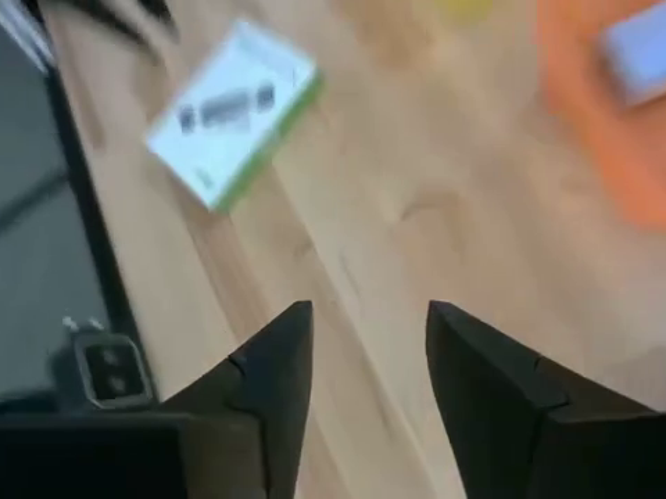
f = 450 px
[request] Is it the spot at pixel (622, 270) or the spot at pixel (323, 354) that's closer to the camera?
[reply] Pretty sure it's the spot at pixel (622, 270).
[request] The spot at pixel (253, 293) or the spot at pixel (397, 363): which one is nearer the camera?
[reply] I'd say the spot at pixel (397, 363).
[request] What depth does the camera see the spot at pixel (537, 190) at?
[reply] Roughly 25.3 cm from the viewpoint.
